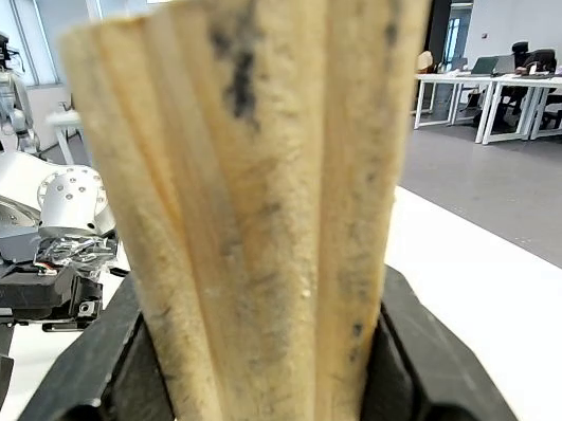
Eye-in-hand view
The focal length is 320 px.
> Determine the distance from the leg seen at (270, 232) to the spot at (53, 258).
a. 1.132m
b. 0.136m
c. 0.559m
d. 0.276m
d.
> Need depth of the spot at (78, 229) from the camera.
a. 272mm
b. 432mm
a.
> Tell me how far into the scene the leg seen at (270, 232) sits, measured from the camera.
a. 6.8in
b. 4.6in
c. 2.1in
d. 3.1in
c.
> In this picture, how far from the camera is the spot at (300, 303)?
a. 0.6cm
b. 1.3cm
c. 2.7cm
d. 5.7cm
d.
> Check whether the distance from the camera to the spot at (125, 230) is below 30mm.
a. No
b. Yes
a.
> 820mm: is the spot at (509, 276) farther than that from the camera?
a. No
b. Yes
a.
